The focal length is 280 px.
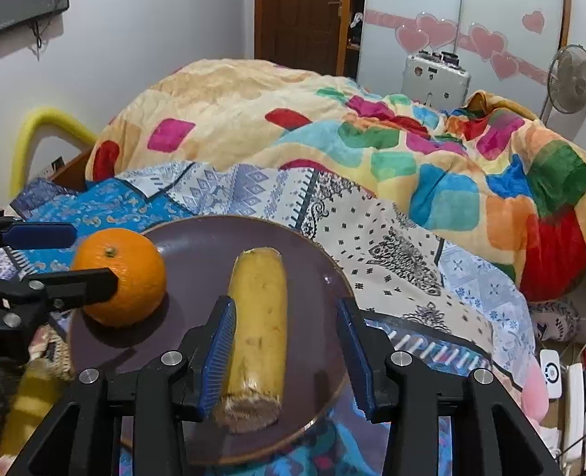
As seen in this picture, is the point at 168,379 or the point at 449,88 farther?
the point at 449,88

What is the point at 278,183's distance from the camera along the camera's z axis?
36.8 centimetres

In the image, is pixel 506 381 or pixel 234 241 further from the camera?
pixel 506 381

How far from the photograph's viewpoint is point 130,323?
156 mm

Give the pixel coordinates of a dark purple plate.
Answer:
[200, 244]

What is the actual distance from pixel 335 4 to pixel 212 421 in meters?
2.640

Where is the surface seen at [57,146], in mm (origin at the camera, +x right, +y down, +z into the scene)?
(-1071, -421, 919)

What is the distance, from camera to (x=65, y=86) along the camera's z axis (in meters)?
0.837

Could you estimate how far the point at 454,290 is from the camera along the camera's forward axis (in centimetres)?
33.0

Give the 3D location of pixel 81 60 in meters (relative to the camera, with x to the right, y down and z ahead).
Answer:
(-0.981, -0.832, 0.858)

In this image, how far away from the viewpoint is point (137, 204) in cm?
36.2

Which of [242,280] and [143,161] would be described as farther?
[143,161]

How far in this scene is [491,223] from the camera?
35.5 cm

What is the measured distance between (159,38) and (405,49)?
5.039 feet

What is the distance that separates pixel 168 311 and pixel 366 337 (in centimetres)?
14.9

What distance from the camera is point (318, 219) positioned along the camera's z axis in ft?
1.068

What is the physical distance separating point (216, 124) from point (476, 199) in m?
0.471

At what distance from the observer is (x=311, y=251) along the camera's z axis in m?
0.217
